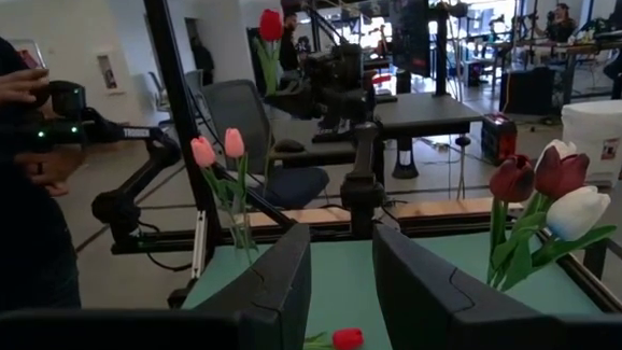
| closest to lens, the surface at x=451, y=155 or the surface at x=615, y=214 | surface at x=615, y=214 |
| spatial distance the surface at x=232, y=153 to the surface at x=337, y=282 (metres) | 0.32 |
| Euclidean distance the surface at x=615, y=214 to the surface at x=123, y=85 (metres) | 5.61 |
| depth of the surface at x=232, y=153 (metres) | 0.55 |
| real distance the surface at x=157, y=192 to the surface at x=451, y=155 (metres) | 3.05 |
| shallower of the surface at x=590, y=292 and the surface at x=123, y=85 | surface at x=590, y=292 |
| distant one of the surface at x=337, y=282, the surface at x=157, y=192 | surface at x=157, y=192 |
